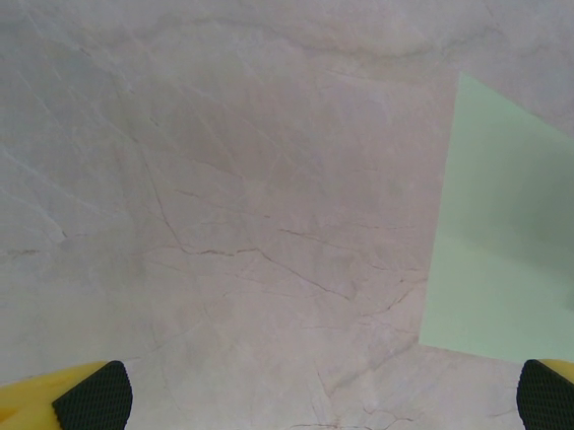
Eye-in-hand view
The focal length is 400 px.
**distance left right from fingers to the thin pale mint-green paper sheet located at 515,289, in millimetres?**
Right by 141 millimetres.

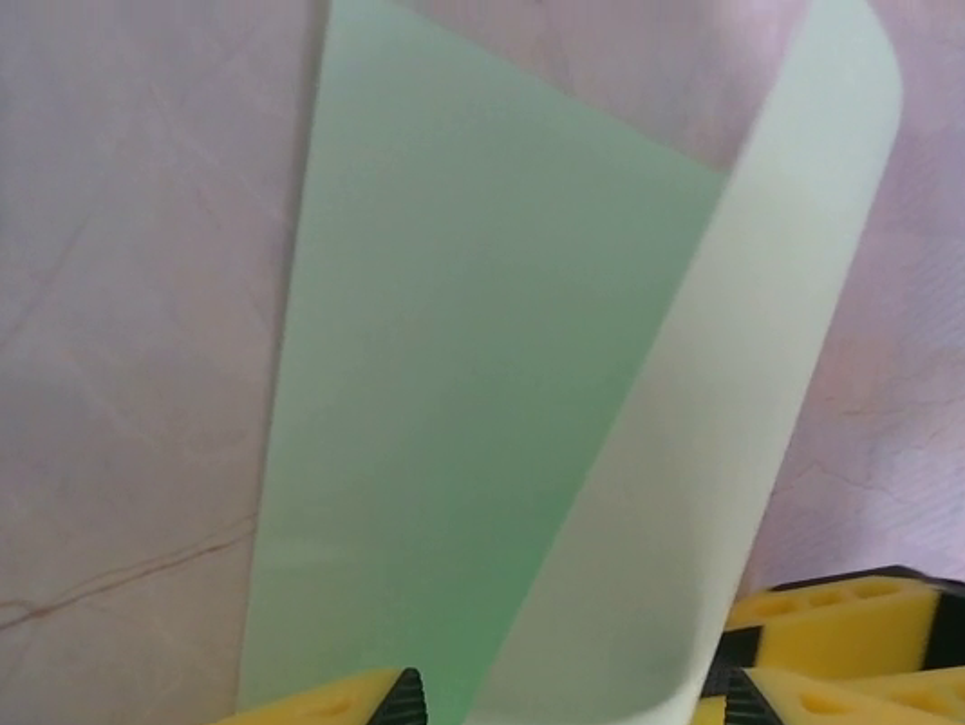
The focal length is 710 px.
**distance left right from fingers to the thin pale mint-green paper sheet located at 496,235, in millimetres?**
Left by 11 millimetres.

